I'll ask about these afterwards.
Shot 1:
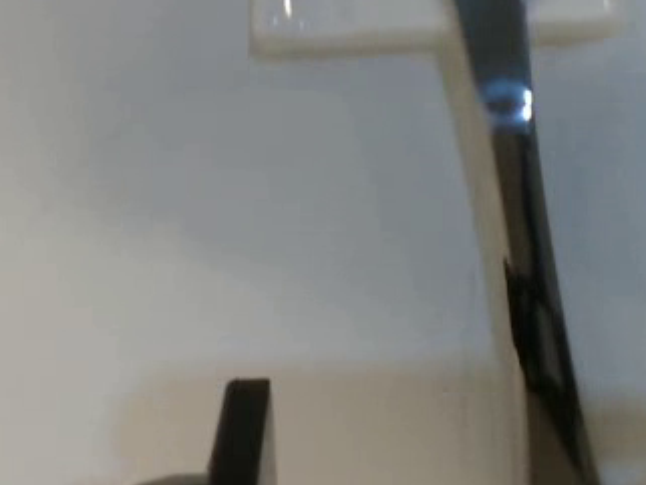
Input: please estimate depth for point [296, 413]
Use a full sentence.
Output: Seen from the camera, point [296, 413] lies at a depth of 25.9 cm.
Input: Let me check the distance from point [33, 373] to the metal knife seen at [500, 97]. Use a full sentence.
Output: The metal knife seen at [500, 97] lies at a distance from point [33, 373] of about 11.9 cm.
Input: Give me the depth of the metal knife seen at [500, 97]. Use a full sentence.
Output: Measured from the camera, the metal knife seen at [500, 97] is 24.8 cm away.
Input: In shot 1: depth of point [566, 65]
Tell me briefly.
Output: The photo places point [566, 65] at a depth of 25.0 cm.
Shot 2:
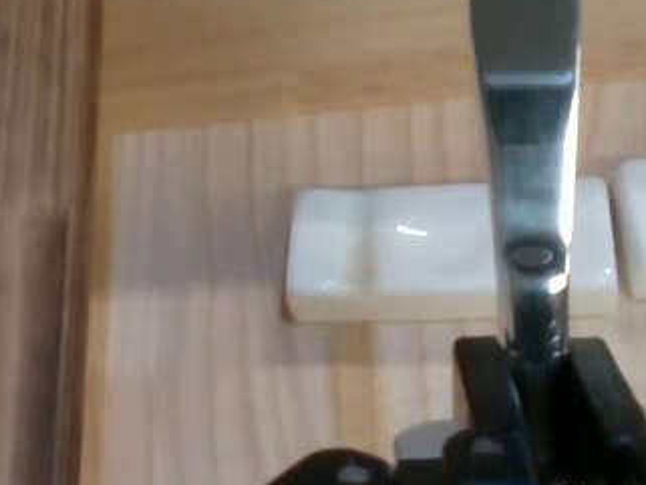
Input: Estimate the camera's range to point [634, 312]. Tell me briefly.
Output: Point [634, 312] is at a depth of 39.0 cm.
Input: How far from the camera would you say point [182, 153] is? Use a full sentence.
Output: From where the picture was taken, point [182, 153] is about 44.1 cm away.
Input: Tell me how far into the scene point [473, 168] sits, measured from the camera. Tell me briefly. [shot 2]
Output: The camera sees point [473, 168] at a depth of 42.1 cm.
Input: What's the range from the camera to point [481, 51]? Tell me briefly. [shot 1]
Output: The range from the camera to point [481, 51] is 24.5 cm.
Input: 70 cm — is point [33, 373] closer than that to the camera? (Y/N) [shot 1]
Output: Y
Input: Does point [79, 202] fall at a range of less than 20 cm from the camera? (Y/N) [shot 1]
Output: N
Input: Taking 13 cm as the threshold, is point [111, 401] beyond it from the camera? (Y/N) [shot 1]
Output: Y
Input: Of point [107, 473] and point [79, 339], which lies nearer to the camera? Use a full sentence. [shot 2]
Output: Out of point [107, 473] and point [79, 339], closest to the camera is point [79, 339].
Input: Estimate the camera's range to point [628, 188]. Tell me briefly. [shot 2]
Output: Point [628, 188] has a depth from the camera of 39.1 cm.
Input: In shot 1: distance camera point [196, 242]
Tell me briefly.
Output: The photo places point [196, 242] at a depth of 26.5 cm.
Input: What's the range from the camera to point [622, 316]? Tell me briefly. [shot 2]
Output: Looking through the camera, point [622, 316] is about 39.0 cm away.
